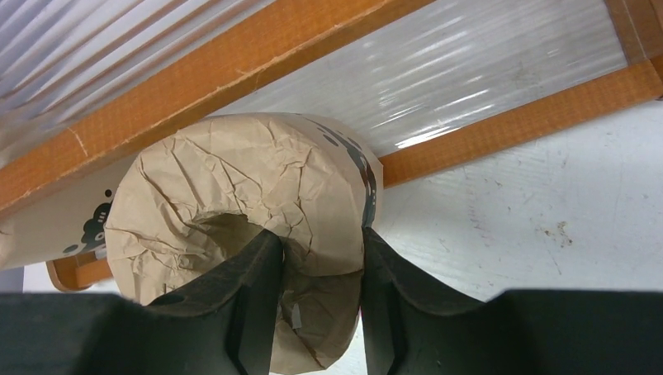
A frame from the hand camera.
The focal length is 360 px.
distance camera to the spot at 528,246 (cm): 22.5
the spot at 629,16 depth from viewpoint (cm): 19.0
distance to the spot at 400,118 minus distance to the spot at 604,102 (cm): 6.0
